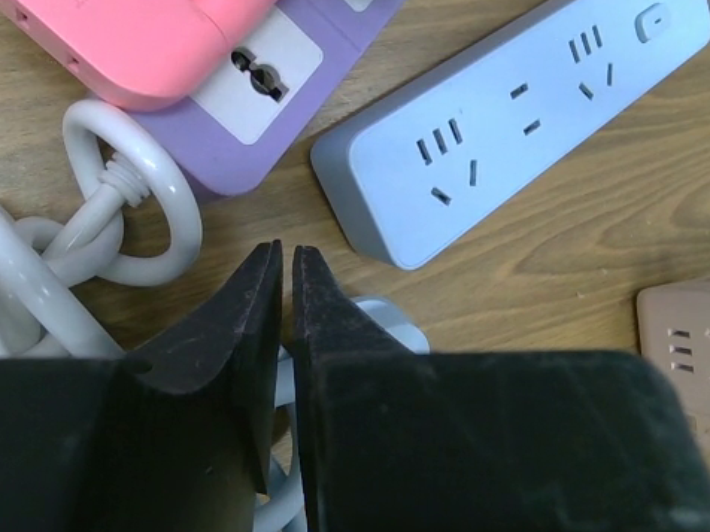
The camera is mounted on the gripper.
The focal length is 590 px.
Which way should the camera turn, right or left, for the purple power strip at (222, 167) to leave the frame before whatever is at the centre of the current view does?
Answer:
Right.
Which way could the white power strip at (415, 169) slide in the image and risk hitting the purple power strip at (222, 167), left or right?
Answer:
Left.
